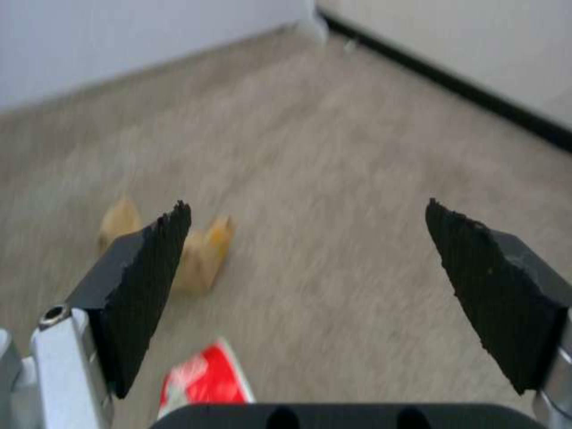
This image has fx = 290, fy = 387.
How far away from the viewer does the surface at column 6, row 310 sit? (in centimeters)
35.6 centimeters.

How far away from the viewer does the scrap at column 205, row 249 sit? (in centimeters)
38.1 centimeters.

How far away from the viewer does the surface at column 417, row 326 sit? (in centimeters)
44.0 centimeters.

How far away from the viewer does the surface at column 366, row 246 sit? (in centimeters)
52.4 centimeters.

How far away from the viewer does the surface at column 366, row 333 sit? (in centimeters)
41.9 centimeters.

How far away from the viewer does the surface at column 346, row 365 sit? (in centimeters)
38.7 centimeters.

